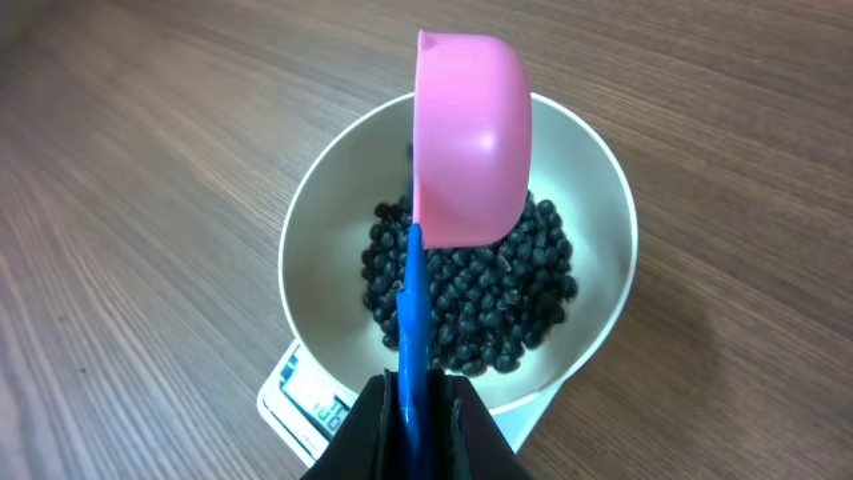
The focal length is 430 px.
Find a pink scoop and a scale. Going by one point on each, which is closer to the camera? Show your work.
Pink scoop: pixel (472, 87), depth ~ 12.3 cm
Scale: pixel (303, 408), depth ~ 27.6 cm
Depths: 12.3 < 27.6
Closer: pink scoop
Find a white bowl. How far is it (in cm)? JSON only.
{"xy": [356, 178], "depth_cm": 25.5}
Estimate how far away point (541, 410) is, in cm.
23.5
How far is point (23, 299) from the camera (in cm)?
41.1
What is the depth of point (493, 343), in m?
0.230
